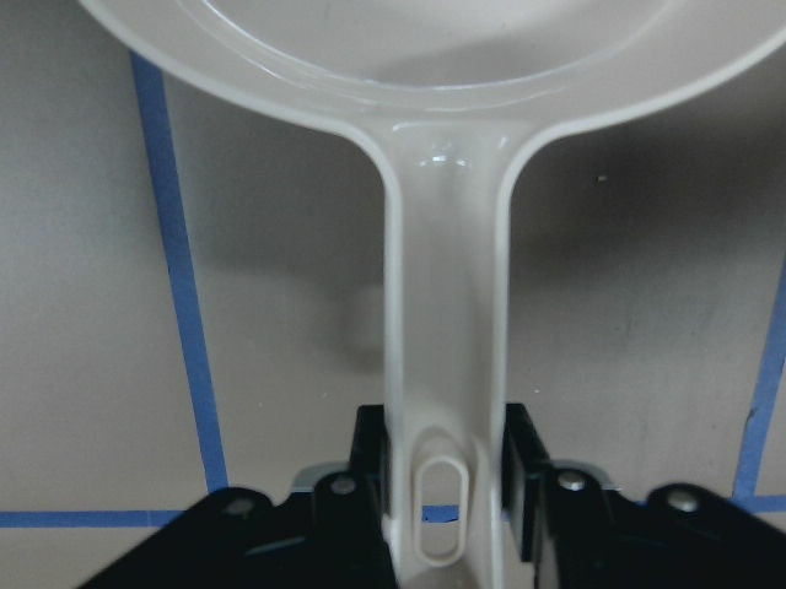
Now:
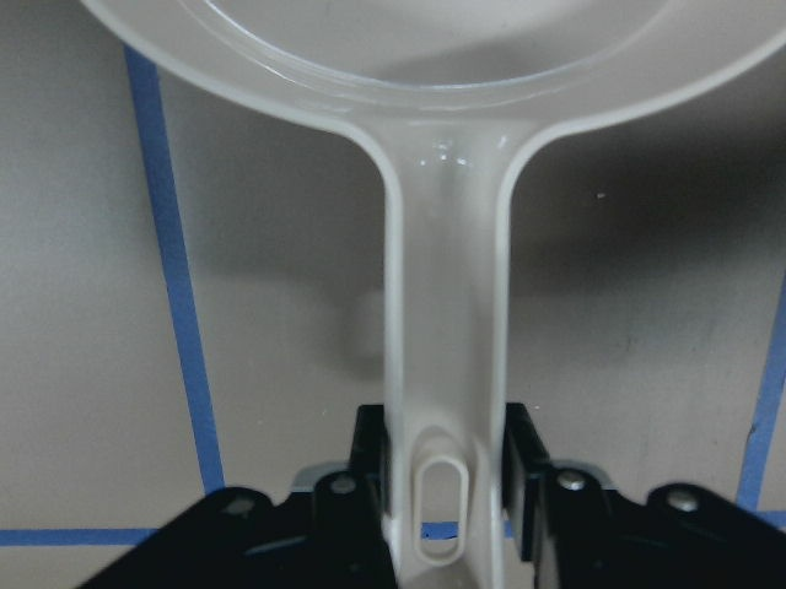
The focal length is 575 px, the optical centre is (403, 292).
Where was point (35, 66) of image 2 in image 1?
[36, 45]
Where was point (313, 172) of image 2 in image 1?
[314, 153]
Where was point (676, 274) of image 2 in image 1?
[676, 257]
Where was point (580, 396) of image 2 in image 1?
[579, 380]
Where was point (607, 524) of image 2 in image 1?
on the gripper
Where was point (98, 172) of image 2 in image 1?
[100, 152]
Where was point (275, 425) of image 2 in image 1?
[276, 407]
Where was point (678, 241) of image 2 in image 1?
[678, 224]
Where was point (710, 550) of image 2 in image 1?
on the gripper
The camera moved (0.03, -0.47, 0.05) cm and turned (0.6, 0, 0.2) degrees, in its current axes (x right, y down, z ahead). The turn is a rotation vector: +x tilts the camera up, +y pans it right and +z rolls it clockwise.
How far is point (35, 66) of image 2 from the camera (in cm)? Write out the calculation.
Match in image 1: (36, 45)
Lens distortion: small
With the camera's turn undone = (36, 45) rotated by (-0.6, 0, -0.2) degrees = (37, 53)
Shift in y = 53 - 66 = -13 px
Pixels from centre = 53 - 292 = -239 px
Depth = (focal length * move down - pixels from centre * move ahead) / shift = (575 * (-0.47) - (-239) * 0.05) / (-13) = (-270.25 - (-11.95)) / (-13) = -258.3 / (-13) = 19.9 cm
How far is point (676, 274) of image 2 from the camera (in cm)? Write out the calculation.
Match in image 1: (676, 257)
Lens distortion: small
With the camera's turn undone = (676, 257) rotated by (-0.6, 0, -0.2) degrees = (676, 262)
Shift in y = 262 - 274 = -12 px
Pixels from centre = 262 - 292 = -30 px
Depth = (focal length * move down - pixels from centre * move ahead) / shift = (575 * (-0.47) - (-30) * 0.05) / (-12) = (-270.25 - (-1.5)) / (-12) = -268.75 / (-12) = 22.4 cm
